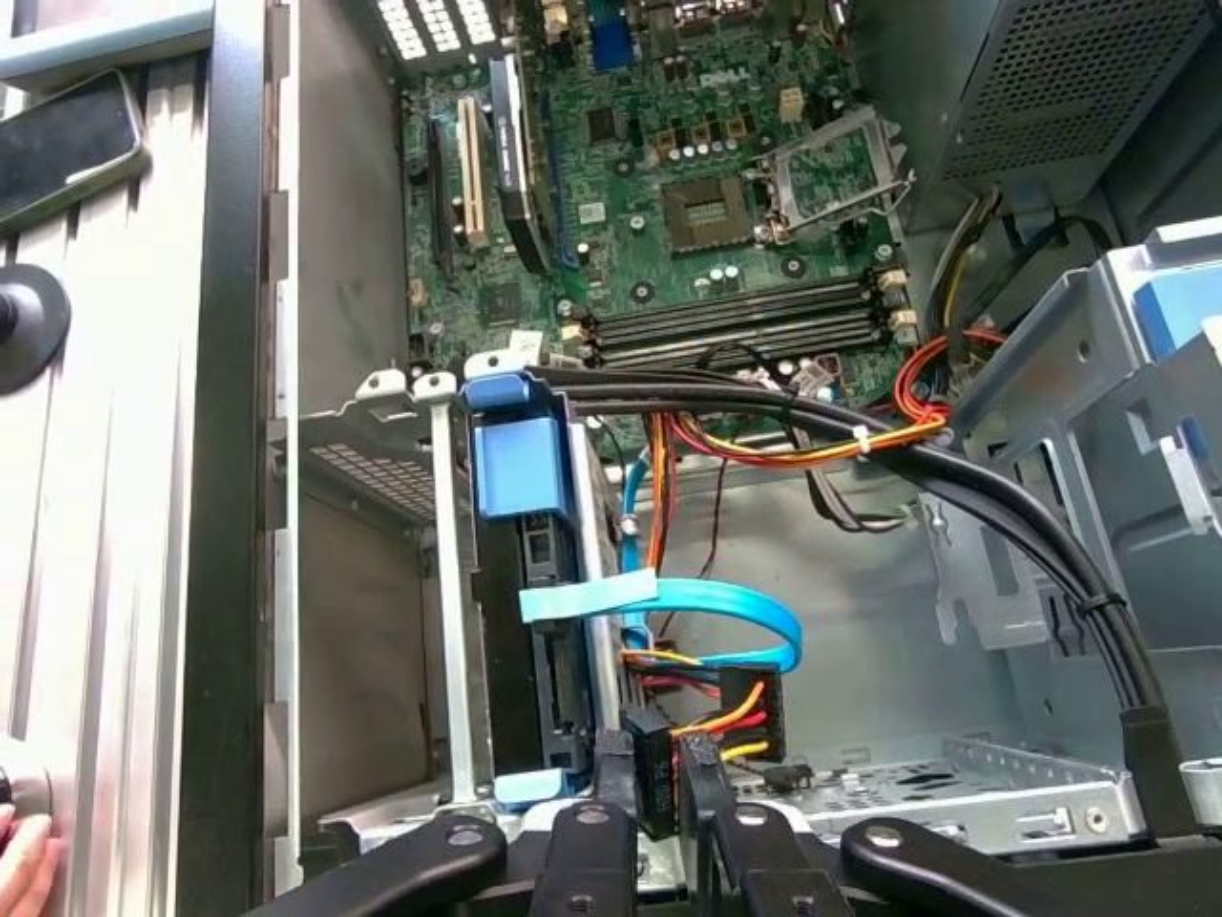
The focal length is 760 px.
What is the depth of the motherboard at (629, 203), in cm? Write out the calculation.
Actual size ≈ 25.4 cm
Opposite edges: (407, 203), (896, 203)
Apparent size = 896 − 407 = 489 px
Distance from the camera = focal length × actual size / apparent size = 760 × 25.4 / 489 = 39.5 cm
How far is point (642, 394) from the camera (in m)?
0.29
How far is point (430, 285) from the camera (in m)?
0.39
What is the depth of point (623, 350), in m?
0.37
